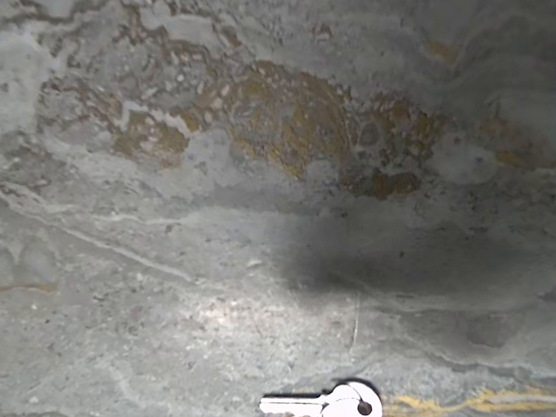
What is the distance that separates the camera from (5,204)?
156 mm

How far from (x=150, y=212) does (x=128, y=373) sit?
0.186 ft

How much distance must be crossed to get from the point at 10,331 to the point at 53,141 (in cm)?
7.0

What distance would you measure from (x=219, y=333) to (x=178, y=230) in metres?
0.034

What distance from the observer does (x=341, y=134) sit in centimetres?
12.0

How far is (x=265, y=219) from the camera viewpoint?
132mm

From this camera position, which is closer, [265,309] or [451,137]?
[451,137]

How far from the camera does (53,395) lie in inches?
6.69

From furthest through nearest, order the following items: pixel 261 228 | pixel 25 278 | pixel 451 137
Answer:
pixel 25 278 → pixel 261 228 → pixel 451 137

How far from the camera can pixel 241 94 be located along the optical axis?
0.411ft

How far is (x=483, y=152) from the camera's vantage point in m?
0.110

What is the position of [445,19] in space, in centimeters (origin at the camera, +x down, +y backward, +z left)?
(-4.5, -10.7, -4.3)

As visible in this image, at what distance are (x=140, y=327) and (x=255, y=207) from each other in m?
0.059

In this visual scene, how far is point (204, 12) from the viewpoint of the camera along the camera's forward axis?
123 millimetres

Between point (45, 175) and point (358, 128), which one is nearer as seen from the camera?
point (358, 128)

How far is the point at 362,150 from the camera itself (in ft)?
0.392

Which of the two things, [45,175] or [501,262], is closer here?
[501,262]

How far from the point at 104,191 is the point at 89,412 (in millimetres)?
80

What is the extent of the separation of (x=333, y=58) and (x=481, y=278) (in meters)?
0.070

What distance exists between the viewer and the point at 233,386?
0.148 metres

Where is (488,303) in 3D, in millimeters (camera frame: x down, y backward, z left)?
(25, -118, -60)

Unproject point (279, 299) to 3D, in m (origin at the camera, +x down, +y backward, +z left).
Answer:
(0.026, -0.136, -0.001)

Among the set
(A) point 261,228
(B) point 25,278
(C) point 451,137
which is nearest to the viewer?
(C) point 451,137
